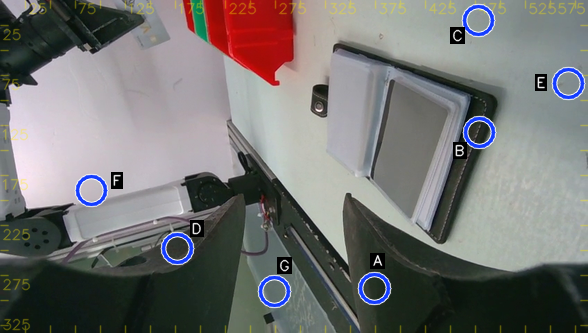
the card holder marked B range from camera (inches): 6.2
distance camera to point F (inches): 30.5
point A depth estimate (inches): 3.6
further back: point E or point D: point E
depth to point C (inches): 5.9
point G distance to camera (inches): 29.9
